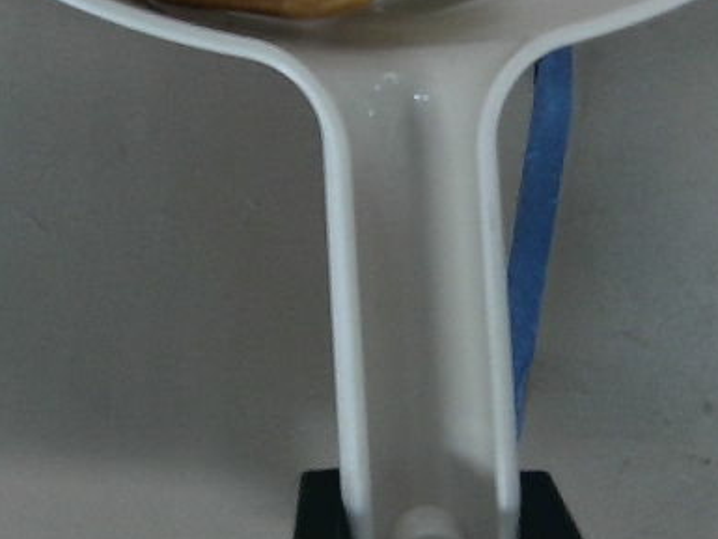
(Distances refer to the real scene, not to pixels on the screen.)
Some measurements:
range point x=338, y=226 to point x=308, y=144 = 7.6 cm
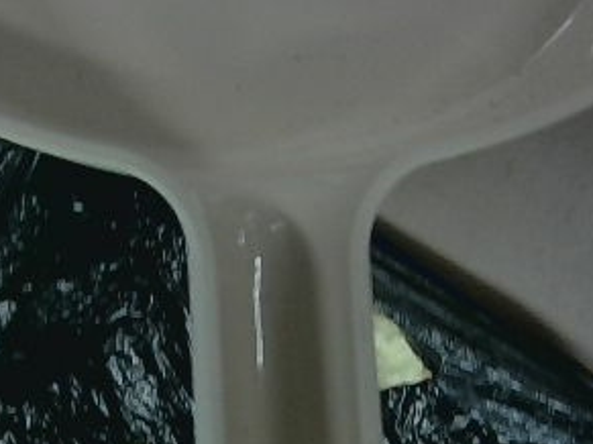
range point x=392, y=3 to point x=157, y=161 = 9.0 cm
